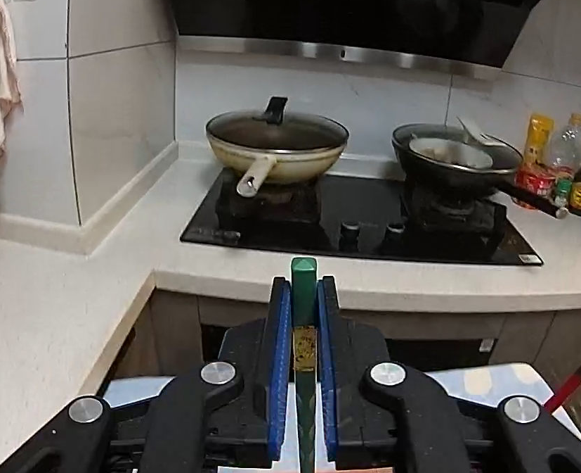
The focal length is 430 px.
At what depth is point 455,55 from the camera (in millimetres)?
1010

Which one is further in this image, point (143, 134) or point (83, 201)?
point (143, 134)

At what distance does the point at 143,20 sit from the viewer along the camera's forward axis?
0.859m

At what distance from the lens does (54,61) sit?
1.940 ft

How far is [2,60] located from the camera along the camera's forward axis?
0.570m

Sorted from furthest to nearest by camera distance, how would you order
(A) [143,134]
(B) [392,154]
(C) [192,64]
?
(B) [392,154] > (C) [192,64] > (A) [143,134]

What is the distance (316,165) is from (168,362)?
0.522 metres

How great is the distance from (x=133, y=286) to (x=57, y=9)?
474 mm

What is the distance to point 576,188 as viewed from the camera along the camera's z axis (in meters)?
1.045

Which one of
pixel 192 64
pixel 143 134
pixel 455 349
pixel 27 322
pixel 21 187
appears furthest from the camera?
pixel 192 64

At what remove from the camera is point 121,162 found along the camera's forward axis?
88.0 cm

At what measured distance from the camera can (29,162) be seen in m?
0.677

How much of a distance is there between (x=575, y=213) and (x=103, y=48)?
4.228 feet

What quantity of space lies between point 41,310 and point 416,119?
105.4 cm

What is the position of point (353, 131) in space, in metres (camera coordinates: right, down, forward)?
(0.179, -0.299, 1.202)

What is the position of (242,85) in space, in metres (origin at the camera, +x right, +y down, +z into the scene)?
(-0.139, -0.422, 1.162)

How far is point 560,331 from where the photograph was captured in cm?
79.0

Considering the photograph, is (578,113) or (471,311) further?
(578,113)

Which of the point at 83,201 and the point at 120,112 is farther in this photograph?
the point at 120,112

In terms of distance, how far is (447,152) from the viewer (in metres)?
0.974

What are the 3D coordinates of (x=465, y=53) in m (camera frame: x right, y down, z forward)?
(0.463, -0.469, 0.997)

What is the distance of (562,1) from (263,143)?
1006 mm

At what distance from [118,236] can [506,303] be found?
2.505 ft
